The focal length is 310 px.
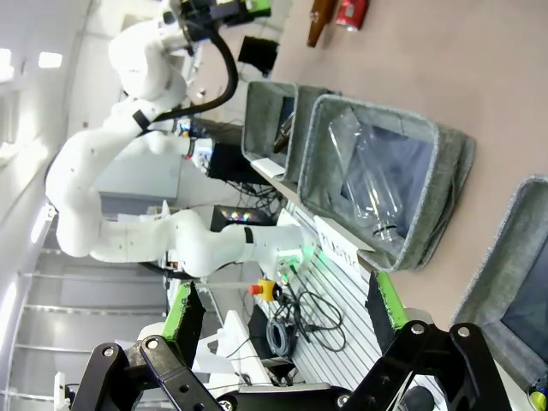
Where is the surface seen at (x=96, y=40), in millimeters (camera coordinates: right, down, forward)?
(-3045, -2918, 4154)

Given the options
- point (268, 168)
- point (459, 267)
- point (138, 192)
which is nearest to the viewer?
point (459, 267)

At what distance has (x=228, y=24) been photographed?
52.5cm

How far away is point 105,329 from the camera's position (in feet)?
9.51

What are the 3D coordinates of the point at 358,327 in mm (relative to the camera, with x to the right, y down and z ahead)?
(217, 300, 749)

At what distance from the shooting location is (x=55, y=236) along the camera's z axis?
12.050ft

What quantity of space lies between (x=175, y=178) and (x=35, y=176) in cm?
262.8

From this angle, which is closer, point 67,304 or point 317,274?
point 317,274

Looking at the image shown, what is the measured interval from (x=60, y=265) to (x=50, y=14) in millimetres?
3187

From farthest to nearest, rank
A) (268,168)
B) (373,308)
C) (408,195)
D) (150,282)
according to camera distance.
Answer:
(150,282)
(268,168)
(408,195)
(373,308)

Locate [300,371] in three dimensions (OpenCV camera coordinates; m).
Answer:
(0.089, 0.539, 0.957)

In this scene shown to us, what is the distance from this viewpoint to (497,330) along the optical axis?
0.32 m

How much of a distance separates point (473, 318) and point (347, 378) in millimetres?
527

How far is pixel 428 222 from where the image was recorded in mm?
392

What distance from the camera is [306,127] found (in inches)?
24.96

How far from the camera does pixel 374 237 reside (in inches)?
20.90

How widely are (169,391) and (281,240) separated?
885mm

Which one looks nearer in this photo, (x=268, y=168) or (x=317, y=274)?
(x=268, y=168)

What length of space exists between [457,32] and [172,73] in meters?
0.55

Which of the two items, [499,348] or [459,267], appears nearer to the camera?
[499,348]

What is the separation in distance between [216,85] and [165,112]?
1433 millimetres

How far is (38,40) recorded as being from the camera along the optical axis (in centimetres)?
240.8

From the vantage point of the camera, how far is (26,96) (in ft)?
8.30
